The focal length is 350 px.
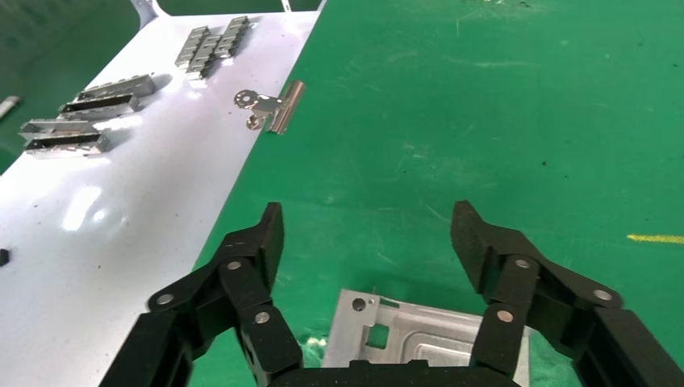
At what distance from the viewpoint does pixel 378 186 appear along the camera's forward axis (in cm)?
29.8

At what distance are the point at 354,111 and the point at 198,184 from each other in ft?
0.927

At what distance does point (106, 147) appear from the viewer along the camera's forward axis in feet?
1.915

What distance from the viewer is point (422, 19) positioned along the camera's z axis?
0.424 metres

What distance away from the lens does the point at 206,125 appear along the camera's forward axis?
58.0cm

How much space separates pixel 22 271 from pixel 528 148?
629 millimetres

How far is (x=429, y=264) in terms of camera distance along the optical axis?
0.833ft

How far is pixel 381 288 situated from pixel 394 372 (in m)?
0.178

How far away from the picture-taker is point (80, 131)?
1.923 feet

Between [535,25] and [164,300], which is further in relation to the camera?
[535,25]

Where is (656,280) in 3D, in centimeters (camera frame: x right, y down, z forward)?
(20.2, 5.3, 22.4)

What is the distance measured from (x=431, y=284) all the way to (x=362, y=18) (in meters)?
0.353

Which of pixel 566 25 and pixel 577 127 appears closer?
pixel 577 127

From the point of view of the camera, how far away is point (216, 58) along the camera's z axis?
0.680 meters

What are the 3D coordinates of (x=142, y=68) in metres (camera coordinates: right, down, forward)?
(-0.408, -0.264, 0.708)

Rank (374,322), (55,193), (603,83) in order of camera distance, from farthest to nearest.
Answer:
(55,193), (603,83), (374,322)

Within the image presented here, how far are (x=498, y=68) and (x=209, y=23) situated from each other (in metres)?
0.663

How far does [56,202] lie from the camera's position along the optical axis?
0.530 metres

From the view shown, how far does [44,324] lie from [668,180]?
25.48 inches

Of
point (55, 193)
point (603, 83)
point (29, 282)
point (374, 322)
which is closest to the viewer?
point (374, 322)

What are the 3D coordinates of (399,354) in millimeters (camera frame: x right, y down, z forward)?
(35, 97, 217)

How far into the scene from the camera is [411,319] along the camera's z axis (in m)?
0.227

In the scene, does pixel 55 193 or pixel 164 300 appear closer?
pixel 164 300
